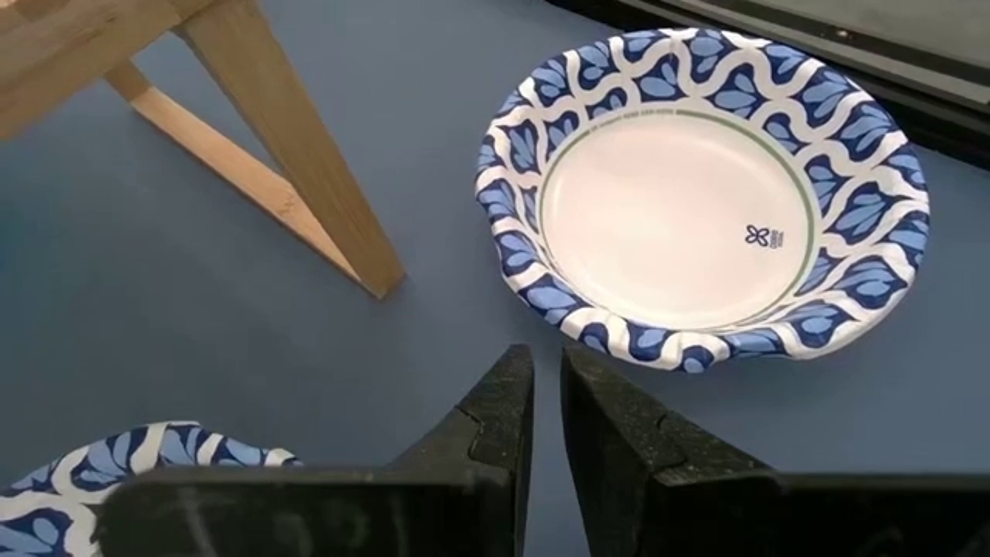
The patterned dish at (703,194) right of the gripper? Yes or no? yes
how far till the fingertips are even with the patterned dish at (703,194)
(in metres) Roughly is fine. 0.16 metres
